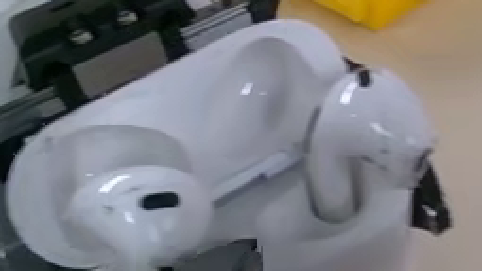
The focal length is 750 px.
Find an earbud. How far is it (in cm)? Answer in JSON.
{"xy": [371, 120], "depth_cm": 11.8}
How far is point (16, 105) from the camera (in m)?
0.159
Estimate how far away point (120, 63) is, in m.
0.161
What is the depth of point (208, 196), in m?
0.119
